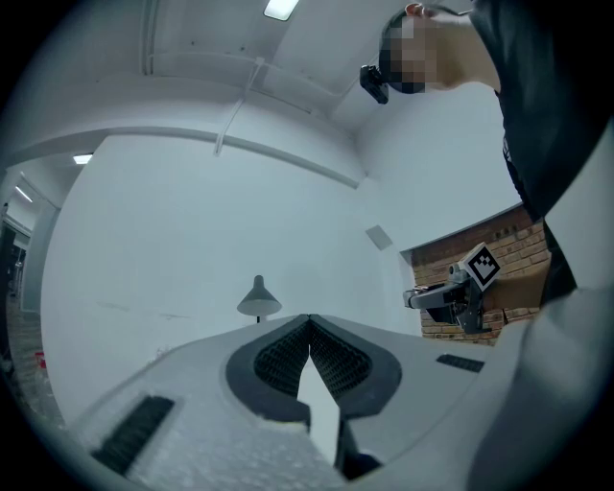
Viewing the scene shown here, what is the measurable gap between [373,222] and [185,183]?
4.469 ft

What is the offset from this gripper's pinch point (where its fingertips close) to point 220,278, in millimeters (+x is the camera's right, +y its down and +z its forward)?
(-396, 93, 475)

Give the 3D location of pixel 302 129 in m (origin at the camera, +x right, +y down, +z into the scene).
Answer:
(-0.038, -1.130, 1.181)

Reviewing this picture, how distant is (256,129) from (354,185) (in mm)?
985

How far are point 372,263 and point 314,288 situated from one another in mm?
568

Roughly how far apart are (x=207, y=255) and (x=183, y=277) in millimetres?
145

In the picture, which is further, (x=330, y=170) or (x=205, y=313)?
(x=330, y=170)

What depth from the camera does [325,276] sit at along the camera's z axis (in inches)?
33.14

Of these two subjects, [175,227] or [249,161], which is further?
[249,161]

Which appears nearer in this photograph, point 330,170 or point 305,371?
point 305,371

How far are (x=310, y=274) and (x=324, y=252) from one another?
0.584ft

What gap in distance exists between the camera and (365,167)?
1383 mm

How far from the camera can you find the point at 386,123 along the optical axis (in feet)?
3.739

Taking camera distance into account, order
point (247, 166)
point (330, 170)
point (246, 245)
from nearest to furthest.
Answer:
point (246, 245)
point (247, 166)
point (330, 170)

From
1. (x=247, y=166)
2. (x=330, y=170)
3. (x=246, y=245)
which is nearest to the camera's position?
(x=246, y=245)

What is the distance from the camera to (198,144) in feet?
2.345

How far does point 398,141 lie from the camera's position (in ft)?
3.391

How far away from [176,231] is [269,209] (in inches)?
19.71

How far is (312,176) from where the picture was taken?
3.559 feet

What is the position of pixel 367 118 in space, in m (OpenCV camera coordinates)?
(0.769, -1.606, 1.381)

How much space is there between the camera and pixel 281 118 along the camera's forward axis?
1118mm

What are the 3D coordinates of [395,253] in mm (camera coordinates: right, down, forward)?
(703, 60, 1035)

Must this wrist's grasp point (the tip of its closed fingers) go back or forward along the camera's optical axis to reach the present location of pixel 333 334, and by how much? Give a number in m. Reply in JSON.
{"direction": "back", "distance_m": 0.031}

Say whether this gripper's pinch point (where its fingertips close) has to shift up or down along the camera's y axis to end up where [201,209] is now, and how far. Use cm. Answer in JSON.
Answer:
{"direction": "up", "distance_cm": 24.0}

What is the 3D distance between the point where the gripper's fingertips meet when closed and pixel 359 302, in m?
0.918

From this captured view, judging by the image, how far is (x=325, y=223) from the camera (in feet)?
3.212

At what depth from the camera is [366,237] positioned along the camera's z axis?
1.139 m
